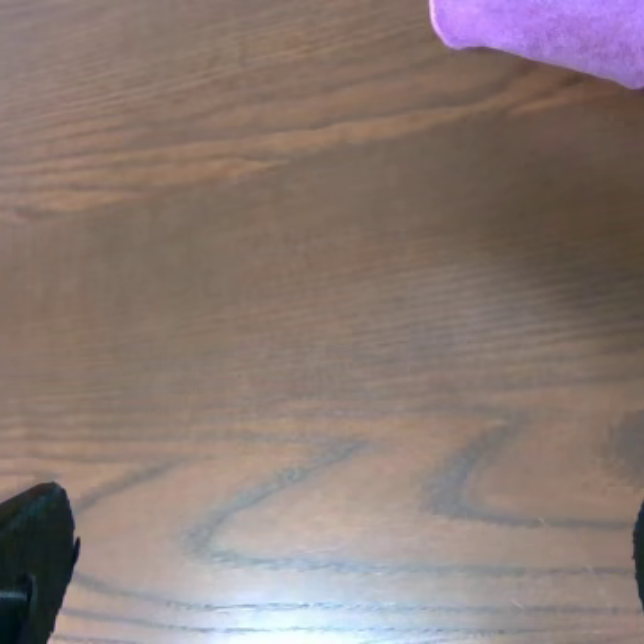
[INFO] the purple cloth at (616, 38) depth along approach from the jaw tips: 0.252 m
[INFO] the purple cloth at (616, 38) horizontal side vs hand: right
